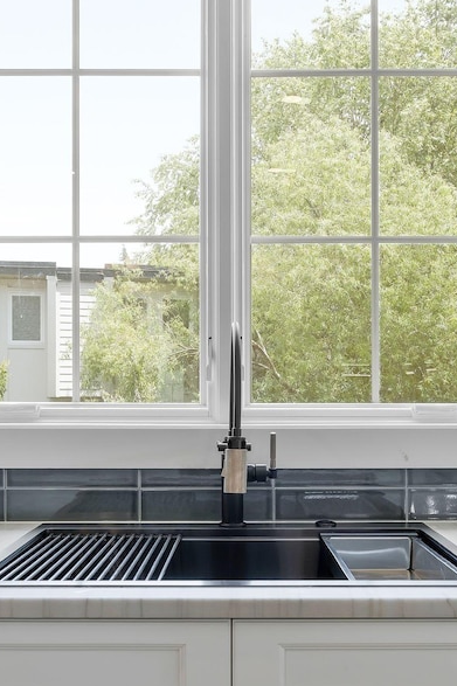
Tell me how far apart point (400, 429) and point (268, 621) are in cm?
74

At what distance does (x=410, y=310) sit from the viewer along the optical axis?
6.69ft

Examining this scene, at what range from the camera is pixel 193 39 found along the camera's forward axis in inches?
82.5

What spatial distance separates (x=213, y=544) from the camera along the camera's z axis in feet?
5.99

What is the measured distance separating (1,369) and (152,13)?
1019 mm

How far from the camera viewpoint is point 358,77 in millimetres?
2082

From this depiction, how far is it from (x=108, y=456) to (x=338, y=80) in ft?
3.75

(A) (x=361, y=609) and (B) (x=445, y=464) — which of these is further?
(B) (x=445, y=464)

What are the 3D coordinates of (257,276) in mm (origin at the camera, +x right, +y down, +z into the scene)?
(76, -172, 2043)

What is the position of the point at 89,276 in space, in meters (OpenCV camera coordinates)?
(-0.37, -0.17, 2.06)

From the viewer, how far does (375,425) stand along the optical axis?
1929mm

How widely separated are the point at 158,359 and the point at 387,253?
0.66 metres

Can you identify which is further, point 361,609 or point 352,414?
point 352,414

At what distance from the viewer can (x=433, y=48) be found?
2.09m

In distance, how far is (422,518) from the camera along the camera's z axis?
1.92 m

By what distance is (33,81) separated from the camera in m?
2.10

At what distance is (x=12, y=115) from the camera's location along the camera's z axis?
82.7 inches

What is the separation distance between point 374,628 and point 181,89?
1.45 m

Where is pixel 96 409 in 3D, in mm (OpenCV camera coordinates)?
(-344, 175, 2019)

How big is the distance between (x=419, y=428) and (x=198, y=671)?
0.88 metres
